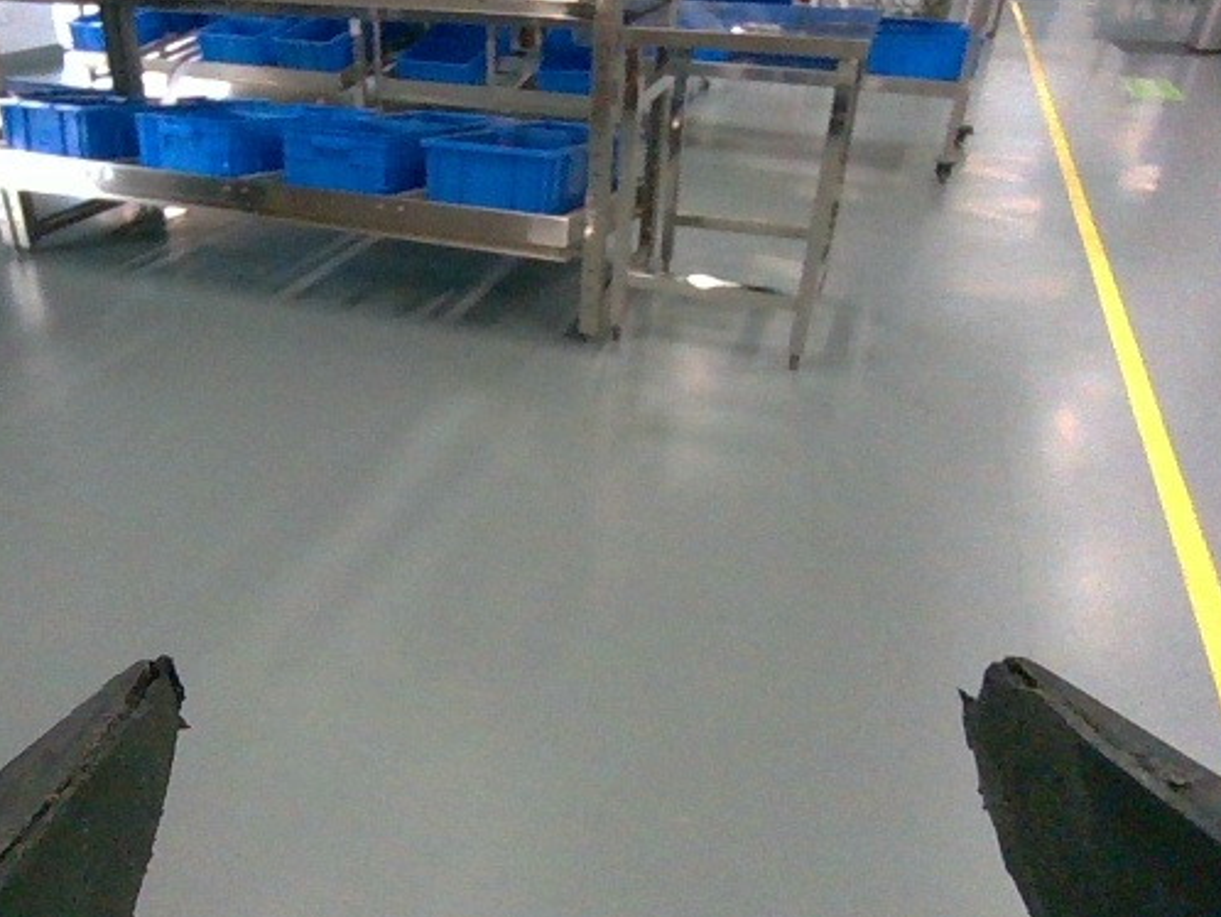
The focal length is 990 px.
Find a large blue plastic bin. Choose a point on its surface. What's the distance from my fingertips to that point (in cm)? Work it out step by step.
Where the fingertips would meet: pixel (569, 687), depth ~ 10.1 cm
Large blue plastic bin: pixel (508, 167), depth ~ 235.3 cm
Forward = object depth - fingertip depth = 235.3 - 10.1 = 225.2 cm
Right of the fingertips ~ 5.6 cm
Down from the fingertips ~ -73.2 cm
Total distance = sqrt(forward**2 + right**2 + down**2) = sqrt(225.2**2 + 5.6**2 + (-73.2)**2) = 236.9 cm
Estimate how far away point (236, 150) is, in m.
2.647
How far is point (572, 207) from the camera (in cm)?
247.6
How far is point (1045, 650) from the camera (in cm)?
157.5
